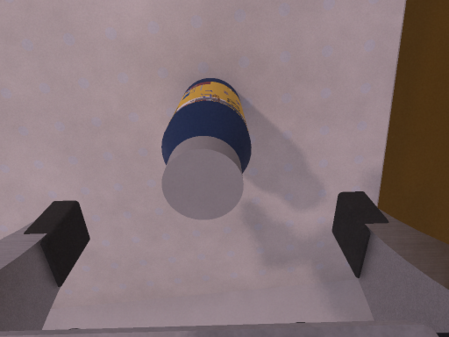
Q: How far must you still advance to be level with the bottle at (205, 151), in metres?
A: 0.008 metres
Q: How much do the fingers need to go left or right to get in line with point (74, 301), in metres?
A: 0.144 metres to the left
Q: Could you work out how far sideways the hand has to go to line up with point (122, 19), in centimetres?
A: 5.7 centimetres to the left
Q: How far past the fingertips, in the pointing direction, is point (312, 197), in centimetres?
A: 11.8 centimetres
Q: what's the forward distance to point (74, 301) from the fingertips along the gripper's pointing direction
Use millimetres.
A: 116 millimetres
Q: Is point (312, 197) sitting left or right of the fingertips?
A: right
